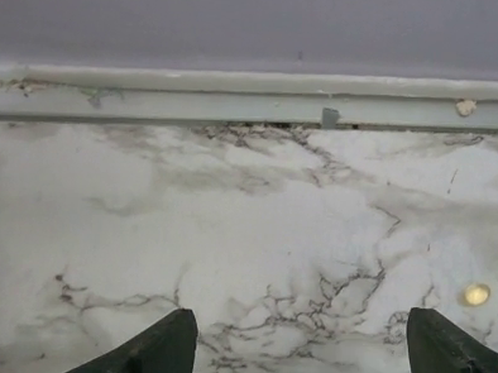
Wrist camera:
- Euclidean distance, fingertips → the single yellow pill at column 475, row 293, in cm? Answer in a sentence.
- It measures 11.4 cm.
